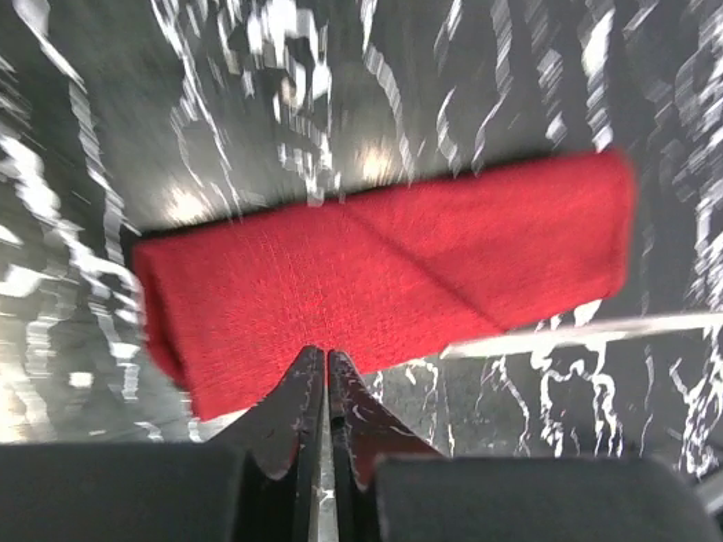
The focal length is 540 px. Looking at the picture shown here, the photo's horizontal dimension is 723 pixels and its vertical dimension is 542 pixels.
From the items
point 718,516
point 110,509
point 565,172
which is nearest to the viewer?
point 110,509

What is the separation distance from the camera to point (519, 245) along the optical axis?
11.25 inches

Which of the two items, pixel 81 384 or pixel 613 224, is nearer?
pixel 81 384

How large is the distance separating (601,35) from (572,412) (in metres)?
0.238

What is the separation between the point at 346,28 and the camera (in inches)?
9.54

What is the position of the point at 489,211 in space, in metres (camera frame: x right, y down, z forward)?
(0.064, -0.030, 0.273)

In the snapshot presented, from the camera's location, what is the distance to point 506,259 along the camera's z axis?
0.285 m

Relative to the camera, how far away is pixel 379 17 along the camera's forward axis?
0.816 ft

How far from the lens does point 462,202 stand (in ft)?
0.877

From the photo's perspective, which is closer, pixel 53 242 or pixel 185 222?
pixel 53 242

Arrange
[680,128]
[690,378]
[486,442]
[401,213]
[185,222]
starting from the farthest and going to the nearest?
[690,378], [680,128], [486,442], [401,213], [185,222]

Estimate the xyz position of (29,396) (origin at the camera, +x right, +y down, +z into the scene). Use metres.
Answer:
(-0.135, 0.051, 0.209)

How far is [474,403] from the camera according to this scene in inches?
12.83

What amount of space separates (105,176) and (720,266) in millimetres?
429

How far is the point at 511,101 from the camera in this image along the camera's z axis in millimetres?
293

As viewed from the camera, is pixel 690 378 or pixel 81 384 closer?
pixel 81 384

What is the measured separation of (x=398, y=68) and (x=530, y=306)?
0.472 feet

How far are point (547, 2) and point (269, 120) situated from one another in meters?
0.168

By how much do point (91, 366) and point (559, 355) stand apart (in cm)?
27.7

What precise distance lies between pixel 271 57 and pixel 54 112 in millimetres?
89

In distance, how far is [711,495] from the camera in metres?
0.483

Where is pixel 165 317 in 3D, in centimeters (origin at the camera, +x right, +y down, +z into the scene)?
(-7.8, 1.8, 20.9)

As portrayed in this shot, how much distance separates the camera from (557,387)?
1.173 feet
